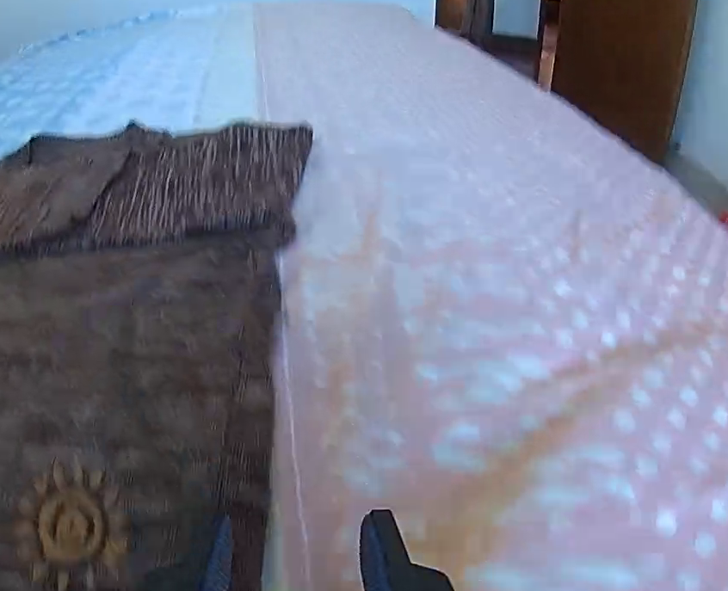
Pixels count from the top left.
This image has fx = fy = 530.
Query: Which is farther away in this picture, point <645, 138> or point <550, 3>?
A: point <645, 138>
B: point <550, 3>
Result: B
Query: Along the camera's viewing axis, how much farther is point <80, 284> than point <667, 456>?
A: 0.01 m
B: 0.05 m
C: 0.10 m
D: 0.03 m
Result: C
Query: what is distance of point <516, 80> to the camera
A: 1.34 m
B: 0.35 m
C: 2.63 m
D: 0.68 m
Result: D
